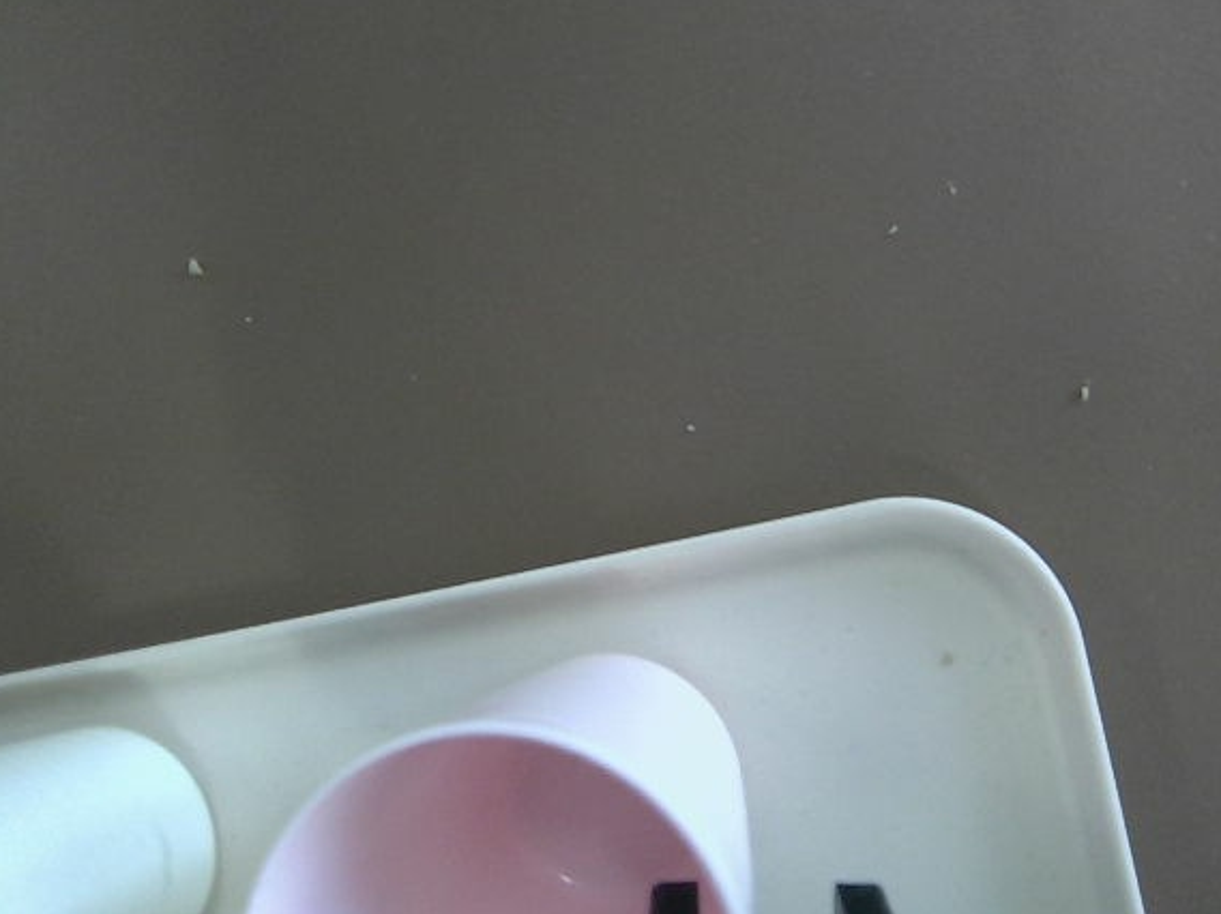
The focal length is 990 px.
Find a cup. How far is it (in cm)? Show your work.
Position in the image: (584, 788)
Edges: (329, 785), (741, 785)
Apparent size = 741 - 329 = 412 px
True size: about 8.6 cm
Distance = focal length * true size / apparent size = 990 * 8.6 / 412 = 20.7 cm
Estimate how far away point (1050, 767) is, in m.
0.21
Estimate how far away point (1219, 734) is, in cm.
20.6
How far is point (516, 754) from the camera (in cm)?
21.2
